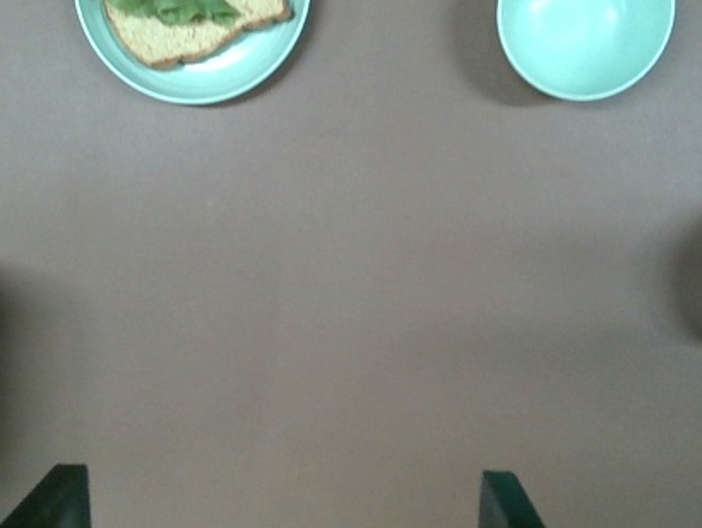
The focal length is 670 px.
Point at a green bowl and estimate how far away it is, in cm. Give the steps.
Pixel: (586, 0)
Edges: (497, 8), (673, 8)
Apparent span = 673 - 497 = 176 px
Physical span ≈ 13.3 cm
Distance = focal length * physical span / apparent span = 670 * 13.3 / 176 = 50.6 cm
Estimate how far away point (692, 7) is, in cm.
55.2
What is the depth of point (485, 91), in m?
0.57
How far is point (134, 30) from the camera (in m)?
0.55
